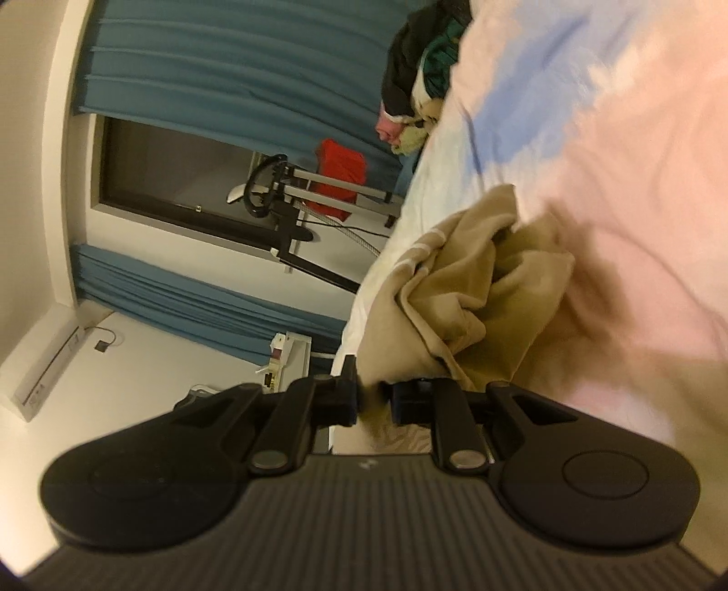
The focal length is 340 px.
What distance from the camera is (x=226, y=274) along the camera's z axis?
80.13 inches

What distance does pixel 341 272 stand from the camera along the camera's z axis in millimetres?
2013

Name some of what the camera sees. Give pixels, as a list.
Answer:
- dark window (173,172)
- metal-framed stand (318,191)

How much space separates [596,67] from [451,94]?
0.369 metres

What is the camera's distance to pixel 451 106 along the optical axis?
1.760ft

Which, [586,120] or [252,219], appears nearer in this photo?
[586,120]

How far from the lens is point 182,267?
1993 millimetres

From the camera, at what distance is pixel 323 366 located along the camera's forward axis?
219.3 centimetres

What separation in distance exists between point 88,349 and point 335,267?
5.910ft

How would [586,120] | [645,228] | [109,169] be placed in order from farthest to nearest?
1. [109,169]
2. [586,120]
3. [645,228]

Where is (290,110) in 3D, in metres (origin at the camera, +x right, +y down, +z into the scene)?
(-0.381, -0.841, 1.460)

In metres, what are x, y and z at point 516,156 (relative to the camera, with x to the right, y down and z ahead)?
(0.165, -0.141, 0.331)

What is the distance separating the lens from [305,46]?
129.1 cm

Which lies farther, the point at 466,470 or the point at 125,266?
the point at 125,266

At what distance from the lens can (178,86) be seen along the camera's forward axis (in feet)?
4.266

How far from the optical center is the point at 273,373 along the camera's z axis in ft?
6.239

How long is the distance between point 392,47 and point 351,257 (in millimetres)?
1197

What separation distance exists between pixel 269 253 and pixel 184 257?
59.3 centimetres
